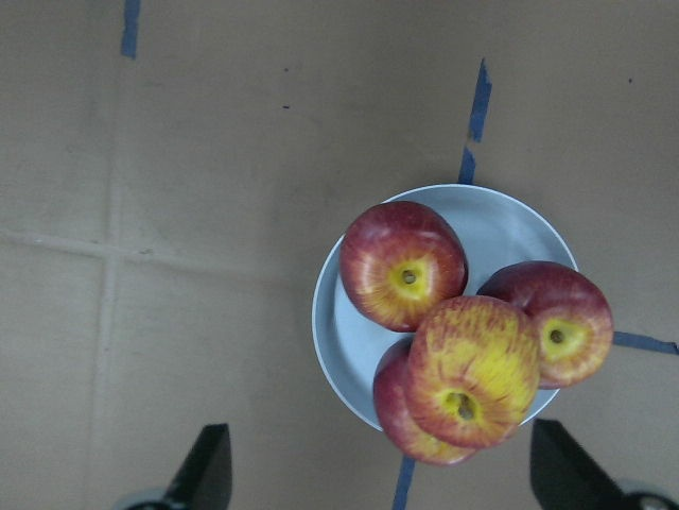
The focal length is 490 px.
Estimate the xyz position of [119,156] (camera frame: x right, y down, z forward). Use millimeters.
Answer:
(-156, -65, 338)

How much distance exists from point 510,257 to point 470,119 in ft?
0.325

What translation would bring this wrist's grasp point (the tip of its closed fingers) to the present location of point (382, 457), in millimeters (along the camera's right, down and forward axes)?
(17, 96, 213)

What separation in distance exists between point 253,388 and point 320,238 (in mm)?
124

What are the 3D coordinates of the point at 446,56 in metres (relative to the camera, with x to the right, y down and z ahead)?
(0.066, -0.129, 0.325)

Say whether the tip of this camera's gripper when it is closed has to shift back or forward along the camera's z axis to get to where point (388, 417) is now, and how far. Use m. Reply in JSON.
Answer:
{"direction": "forward", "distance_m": 0.146}

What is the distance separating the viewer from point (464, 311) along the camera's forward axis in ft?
0.792

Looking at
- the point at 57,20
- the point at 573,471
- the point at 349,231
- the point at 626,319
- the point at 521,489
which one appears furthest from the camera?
the point at 521,489

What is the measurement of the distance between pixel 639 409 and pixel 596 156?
191 mm

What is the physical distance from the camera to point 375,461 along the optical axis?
0.373 m

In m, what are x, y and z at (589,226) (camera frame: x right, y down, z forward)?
(0.170, -0.017, 0.342)

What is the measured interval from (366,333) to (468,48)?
205mm

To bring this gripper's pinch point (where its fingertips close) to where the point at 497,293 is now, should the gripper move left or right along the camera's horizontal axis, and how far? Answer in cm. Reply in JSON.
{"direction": "right", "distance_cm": 8.0}

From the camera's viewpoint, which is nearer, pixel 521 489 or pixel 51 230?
pixel 51 230

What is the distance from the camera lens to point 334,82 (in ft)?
1.077

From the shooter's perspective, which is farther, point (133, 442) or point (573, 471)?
point (133, 442)

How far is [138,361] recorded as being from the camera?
1.189 feet

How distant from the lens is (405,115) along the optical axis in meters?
0.331

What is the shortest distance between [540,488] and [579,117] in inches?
10.56

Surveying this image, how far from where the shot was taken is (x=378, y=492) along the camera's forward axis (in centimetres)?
37.8

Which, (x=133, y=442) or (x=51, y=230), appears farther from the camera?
(x=133, y=442)

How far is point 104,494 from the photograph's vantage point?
381mm

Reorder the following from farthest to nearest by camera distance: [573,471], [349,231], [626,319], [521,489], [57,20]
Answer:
1. [521,489]
2. [626,319]
3. [57,20]
4. [349,231]
5. [573,471]

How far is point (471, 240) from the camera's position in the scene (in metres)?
0.341

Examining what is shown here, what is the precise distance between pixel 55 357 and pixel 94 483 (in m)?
0.105

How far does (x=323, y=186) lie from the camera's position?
0.340 m

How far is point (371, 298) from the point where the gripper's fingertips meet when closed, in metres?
0.125
